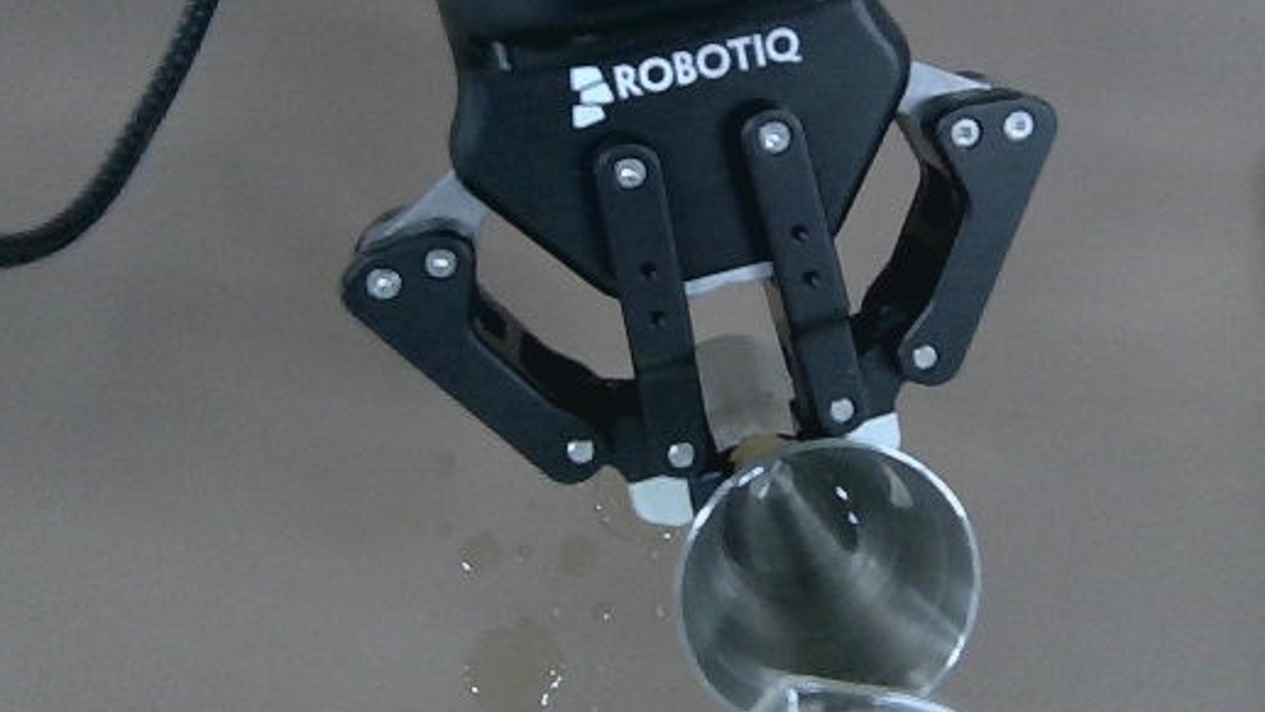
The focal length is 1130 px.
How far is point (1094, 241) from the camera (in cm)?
42.3
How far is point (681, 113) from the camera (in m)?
0.201
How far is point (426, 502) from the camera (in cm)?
37.2
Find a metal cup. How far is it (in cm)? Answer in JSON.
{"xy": [833, 568], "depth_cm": 22.1}
